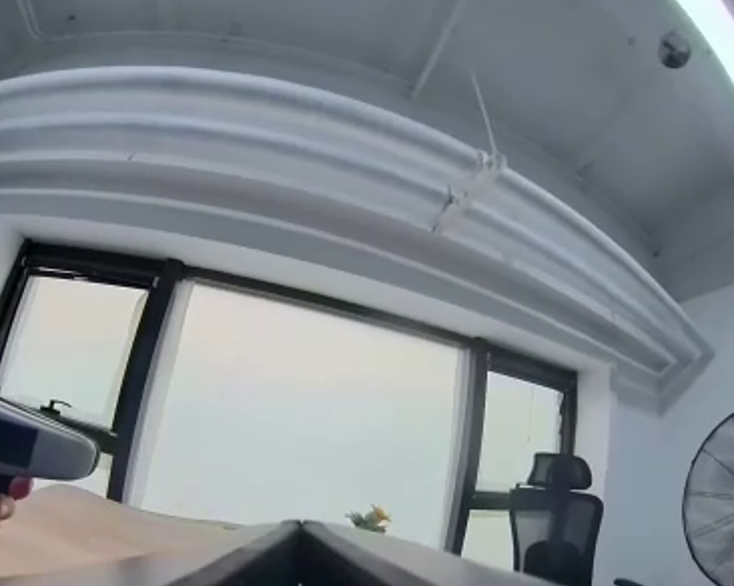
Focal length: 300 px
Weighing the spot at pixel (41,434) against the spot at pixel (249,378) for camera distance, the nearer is the spot at pixel (41,434).
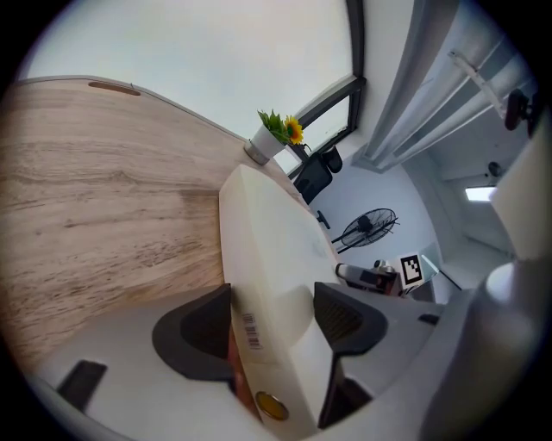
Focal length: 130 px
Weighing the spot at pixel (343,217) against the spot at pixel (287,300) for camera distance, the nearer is the spot at pixel (287,300).
